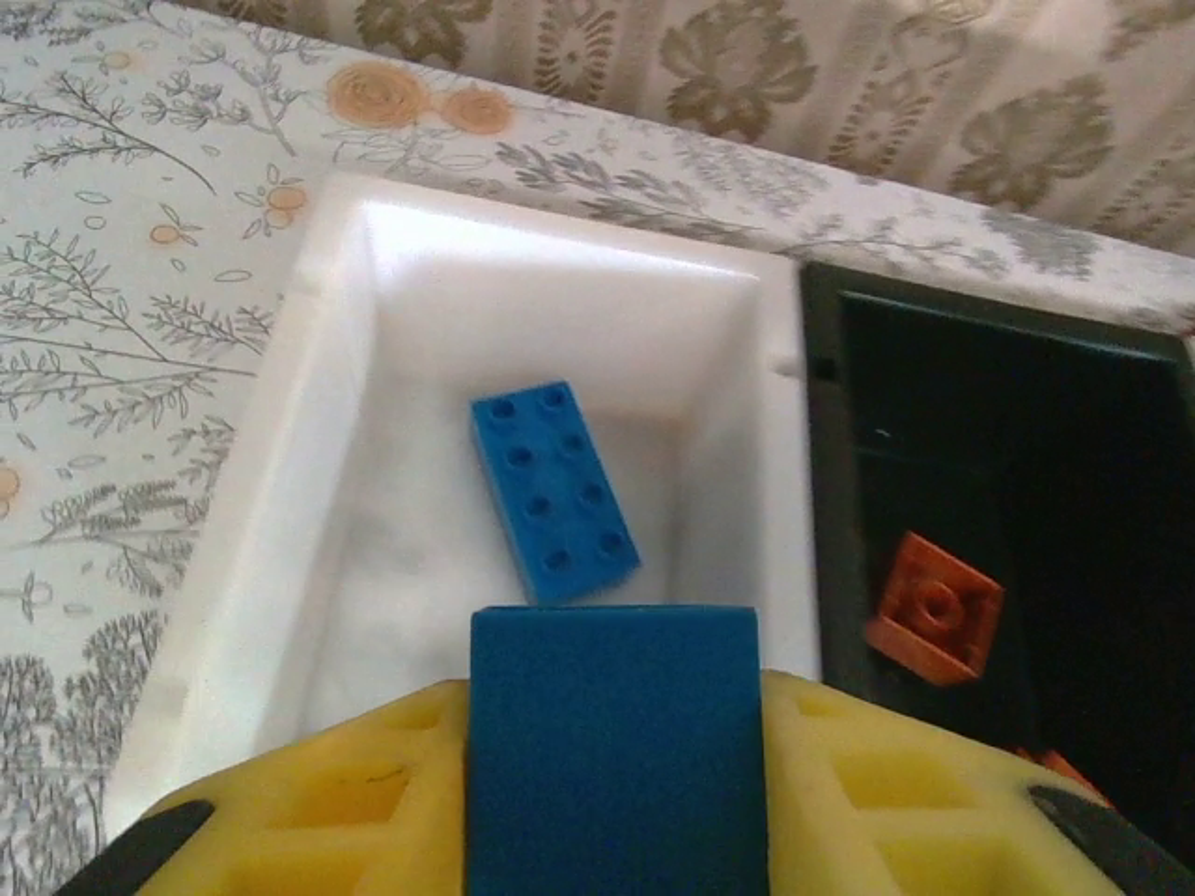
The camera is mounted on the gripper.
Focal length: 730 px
To bring the camera into contact with one of the brown-orange lego near (936,620) or the blue lego near (617,764), which needs more travel?
Answer: the brown-orange lego
Would tapping the black container near (1018,437) from the right move it closer to the middle of the image?
Answer: yes
Held up as a printed transparency and seen from its reverse side, which side of the blue lego near (617,764) would the brown-orange lego near (936,620) be on, left or right?
Answer: left
Reading the picture like a line of English text, which of the brown-orange lego near (936,620) or the blue lego near (617,764) would you reach last?
Answer: the brown-orange lego
